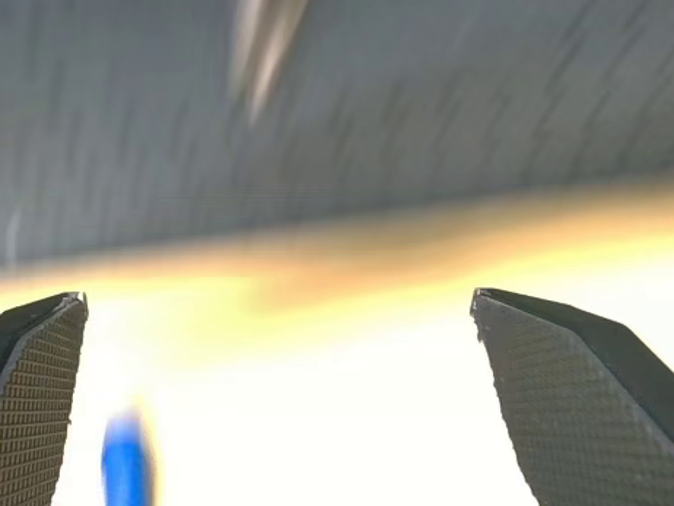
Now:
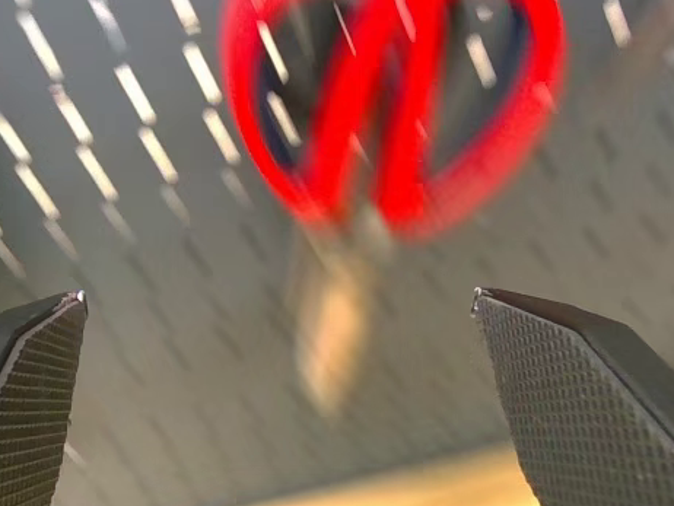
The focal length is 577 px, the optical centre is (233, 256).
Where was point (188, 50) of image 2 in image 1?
out of view
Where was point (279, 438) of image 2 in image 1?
[216, 153]
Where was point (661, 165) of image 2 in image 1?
out of view
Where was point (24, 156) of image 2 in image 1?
out of view
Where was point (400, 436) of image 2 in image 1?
[348, 170]
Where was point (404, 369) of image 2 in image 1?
[367, 78]
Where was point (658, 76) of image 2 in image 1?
out of view
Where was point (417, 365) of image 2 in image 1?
[383, 73]
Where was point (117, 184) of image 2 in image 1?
out of view
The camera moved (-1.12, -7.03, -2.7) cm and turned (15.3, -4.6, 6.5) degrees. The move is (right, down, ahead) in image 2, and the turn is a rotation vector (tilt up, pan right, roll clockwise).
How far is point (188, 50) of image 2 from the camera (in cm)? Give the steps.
Match in image 1: out of view, so can't triangulate
Estimated depth ≈ 17.6 cm
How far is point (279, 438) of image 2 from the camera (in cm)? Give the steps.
Match in image 1: (216, 153)
Lens distortion: small
With the camera's turn undone = (216, 153) rotated by (-15.3, 4.6, -6.5) degrees = (260, 308)
Disparity in y = 308 − 438 = -130 px
Pixels from centre = 308 − 256 = 52 px
Depth = (focal length × move down − pixels from centre × move ahead) ÷ disparity = (577 × (-7.03) − 52 × (-2.7)) ÷ (-130) = (-4056.31 − (-140.4)) ÷ (-130) = -3915.91 ÷ (-130) = 30.1 cm
